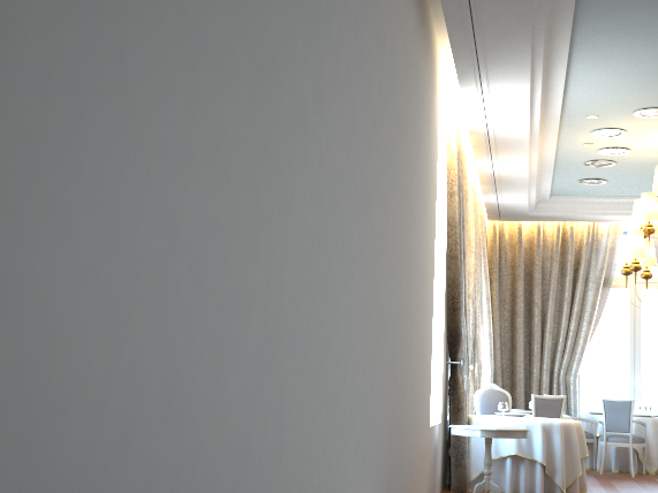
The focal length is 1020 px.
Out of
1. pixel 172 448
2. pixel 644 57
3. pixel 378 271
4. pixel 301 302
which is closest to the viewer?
pixel 172 448

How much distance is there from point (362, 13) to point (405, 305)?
2786 millimetres

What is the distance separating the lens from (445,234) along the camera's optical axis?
453 inches

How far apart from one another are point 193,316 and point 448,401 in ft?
31.0

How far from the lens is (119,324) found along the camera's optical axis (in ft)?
7.49

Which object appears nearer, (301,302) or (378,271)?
(301,302)

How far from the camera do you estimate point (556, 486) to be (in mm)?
11298

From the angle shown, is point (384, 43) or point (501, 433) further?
point (501, 433)

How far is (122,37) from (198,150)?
585mm

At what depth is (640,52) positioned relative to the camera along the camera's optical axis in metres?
9.52

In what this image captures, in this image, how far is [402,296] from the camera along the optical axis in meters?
7.52

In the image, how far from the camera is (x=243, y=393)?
3.30m

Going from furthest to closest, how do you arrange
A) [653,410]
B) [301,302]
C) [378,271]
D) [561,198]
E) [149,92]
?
[653,410], [561,198], [378,271], [301,302], [149,92]

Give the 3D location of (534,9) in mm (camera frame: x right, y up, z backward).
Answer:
(1599, 1846, -7979)

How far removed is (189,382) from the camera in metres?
2.77

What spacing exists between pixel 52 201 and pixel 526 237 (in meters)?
16.4

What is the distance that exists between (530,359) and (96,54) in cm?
1606

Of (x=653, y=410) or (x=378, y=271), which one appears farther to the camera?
(x=653, y=410)

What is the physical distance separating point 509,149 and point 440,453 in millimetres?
3793

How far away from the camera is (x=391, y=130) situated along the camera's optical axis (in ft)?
22.1

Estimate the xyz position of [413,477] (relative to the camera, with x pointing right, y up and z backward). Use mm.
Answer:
(696, -1912, -8446)

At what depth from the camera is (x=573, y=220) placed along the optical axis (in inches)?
684

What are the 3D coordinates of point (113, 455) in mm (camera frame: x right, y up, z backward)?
(-478, -464, -2263)
